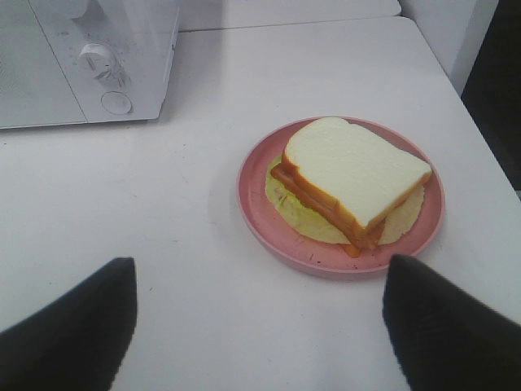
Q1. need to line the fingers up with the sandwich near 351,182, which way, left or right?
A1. Right, judging by the image.

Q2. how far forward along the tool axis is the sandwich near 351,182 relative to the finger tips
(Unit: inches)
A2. Around 10.3 in forward.

